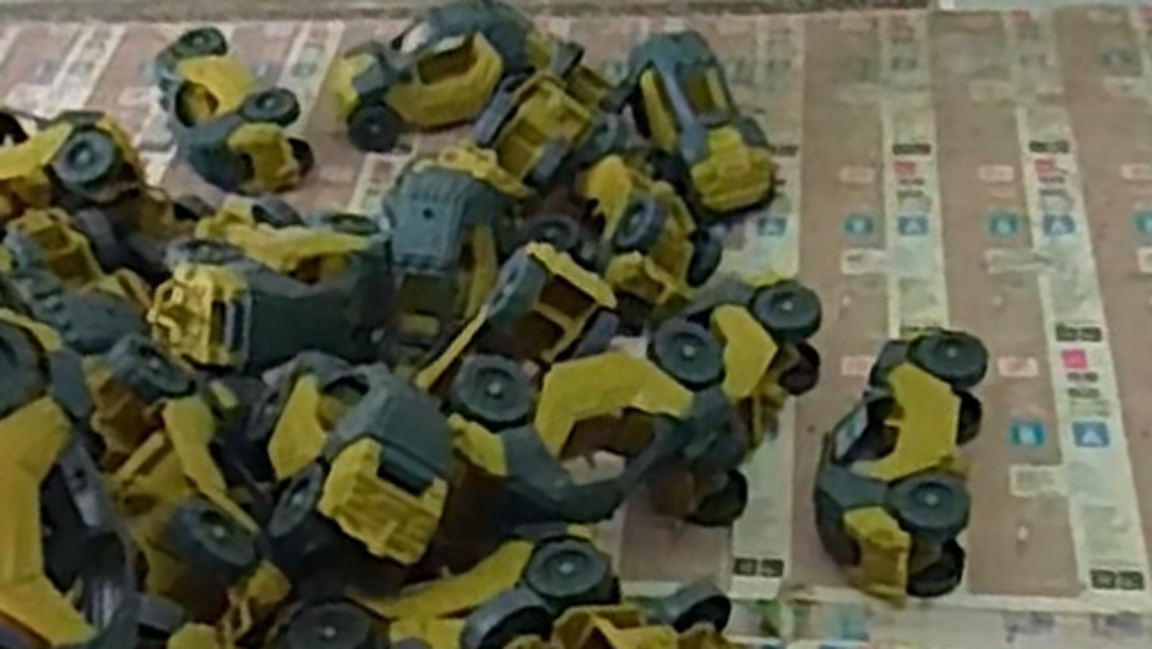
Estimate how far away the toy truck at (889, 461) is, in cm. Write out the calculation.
Opposite edges: (914, 327), (882, 597)
Actual span ≈ 15.2 cm
Span in pixels = √((914 − 882)² + (597 − 327)²) = 272 px
Focal length ≈ 1490 px
Depth = focal length × actual span / span in pixels = 1490 × 15.2 / 272 = 83.3 cm
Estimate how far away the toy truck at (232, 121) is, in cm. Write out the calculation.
Opposite edges: (155, 56), (303, 182)
Actual span ≈ 14.7 cm
Span in pixels = √((303 − 155)² + (182 − 56)²) = 194 px
Depth = focal length × actual span / span in pixels = 1490 × 14.7 / 194 = 112.9 cm
